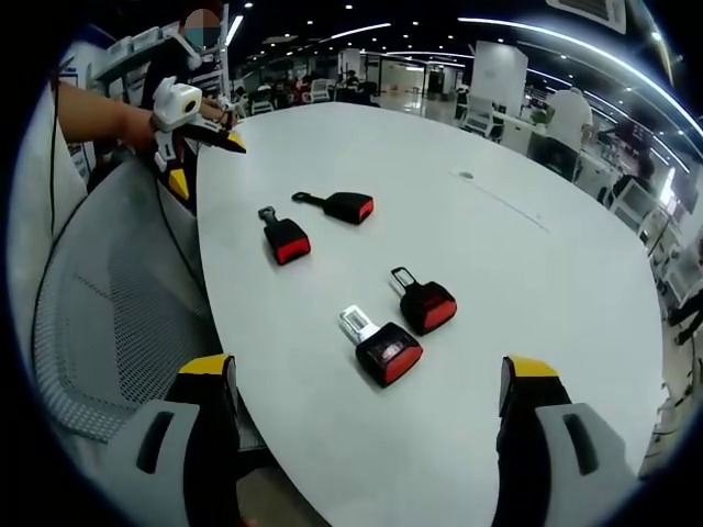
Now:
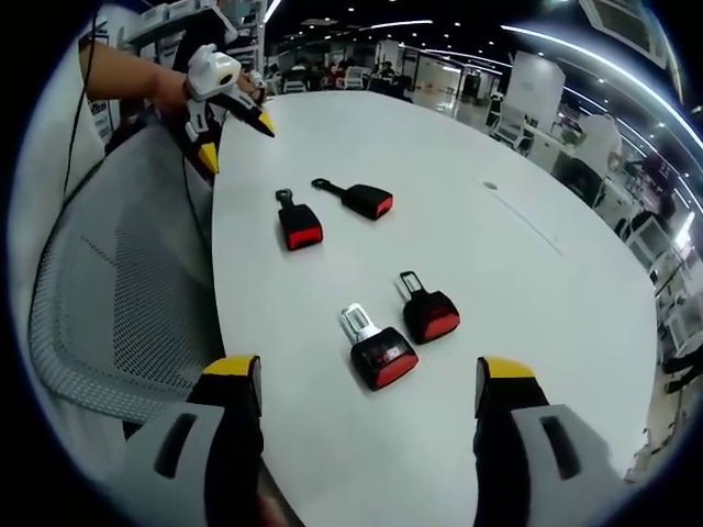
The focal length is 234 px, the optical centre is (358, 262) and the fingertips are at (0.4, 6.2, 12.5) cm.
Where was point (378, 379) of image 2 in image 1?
[386, 375]
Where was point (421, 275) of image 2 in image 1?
[412, 268]
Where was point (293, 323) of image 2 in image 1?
[294, 333]
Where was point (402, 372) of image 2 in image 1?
[409, 365]
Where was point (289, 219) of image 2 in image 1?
[275, 234]
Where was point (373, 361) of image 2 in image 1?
[379, 358]
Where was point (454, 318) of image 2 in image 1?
[451, 305]
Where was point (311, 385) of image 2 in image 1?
[321, 391]
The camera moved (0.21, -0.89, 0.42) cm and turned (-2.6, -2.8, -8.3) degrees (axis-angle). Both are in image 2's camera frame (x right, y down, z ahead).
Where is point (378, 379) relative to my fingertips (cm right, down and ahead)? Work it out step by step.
In image 1: (386, 375)
Lens distortion: small
Without the rotation = (386, 375) rotated by (2.6, 2.8, 8.3) degrees = (381, 366)
Shift in y = 366 - 379 = -13 px
Pixels from centre = 366 - 262 = 104 px
Depth = (focal length × move down - pixels from centre × move ahead) / shift = (234 × (-0.89) - 104 × 0.42) / (-13) = (-208.26 - 43.68) / (-13) = -251.94 / (-13) = 19.4 cm
Right of the camera ≈ 1.9 cm
Down from the camera ≈ 10.6 cm
Offset = (right, down, depth) - fingertips = (1.9, 10.6, 19.4) - (0.4, 6.2, 12.5) = (1.5, 4.4, 6.9) cm
Would the fingertips close on that exact spot? no
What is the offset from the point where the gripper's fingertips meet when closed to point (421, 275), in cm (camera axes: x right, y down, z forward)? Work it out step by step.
In image 1: (412, 268)
Lens distortion: small
Without the rotation = (412, 268) rotated by (2.6, 2.8, 8.3) degrees = (423, 266)
Shift in y = 266 - 275 = -9 px, too small to triangulate
Estimated depth ≈ 30.0 cm
Right of the camera ≈ 8.3 cm
Down from the camera ≈ 1.6 cm
Offset = (right, down, depth) - fingertips = (8.3, 1.6, 30.0) - (0.4, 6.2, 12.5) = (7.9, -4.6, 17.5) cm
Would the fingertips close on that exact spot? no
